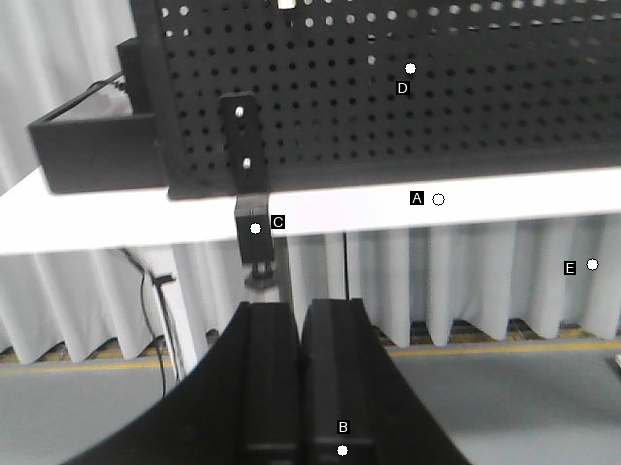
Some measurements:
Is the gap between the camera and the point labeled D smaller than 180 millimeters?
no
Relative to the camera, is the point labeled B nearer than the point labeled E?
yes
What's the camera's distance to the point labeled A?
approx. 430 millimeters
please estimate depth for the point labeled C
approx. 423 millimeters
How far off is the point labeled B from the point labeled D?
approx. 376 millimeters
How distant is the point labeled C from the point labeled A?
approx. 165 millimeters
